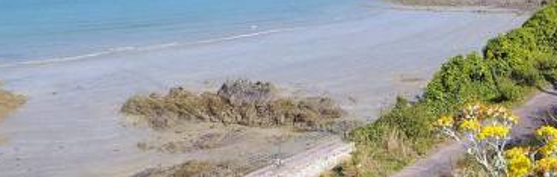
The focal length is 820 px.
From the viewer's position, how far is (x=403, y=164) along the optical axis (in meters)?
12.3

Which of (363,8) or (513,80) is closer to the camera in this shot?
(513,80)

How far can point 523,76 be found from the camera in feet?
50.3

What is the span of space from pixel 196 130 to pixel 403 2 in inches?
1039

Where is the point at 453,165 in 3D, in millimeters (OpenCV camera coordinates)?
(2335, 1025, 10965)

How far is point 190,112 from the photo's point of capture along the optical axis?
811 inches

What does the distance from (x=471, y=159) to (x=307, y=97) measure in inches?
466

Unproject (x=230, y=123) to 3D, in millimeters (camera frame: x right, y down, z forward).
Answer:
(-1160, 834, 20018)

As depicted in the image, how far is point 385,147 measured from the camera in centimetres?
1304

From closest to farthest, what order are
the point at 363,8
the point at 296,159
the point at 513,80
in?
the point at 296,159, the point at 513,80, the point at 363,8

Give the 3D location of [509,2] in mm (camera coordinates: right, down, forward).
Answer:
(12185, -4532, 42930)

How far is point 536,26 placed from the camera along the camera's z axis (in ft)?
58.0

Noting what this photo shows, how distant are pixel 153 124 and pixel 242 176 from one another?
7.45 meters

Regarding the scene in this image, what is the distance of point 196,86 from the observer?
2420cm

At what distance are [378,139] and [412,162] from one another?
1198 mm

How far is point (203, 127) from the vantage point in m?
19.7

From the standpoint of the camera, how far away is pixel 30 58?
2961cm

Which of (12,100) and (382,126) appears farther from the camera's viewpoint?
(12,100)

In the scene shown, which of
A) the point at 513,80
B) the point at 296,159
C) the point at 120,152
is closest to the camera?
the point at 296,159

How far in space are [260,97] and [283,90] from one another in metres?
2.29

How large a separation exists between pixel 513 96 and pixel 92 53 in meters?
19.1

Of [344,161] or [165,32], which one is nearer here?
[344,161]

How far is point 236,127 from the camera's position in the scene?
19594 mm
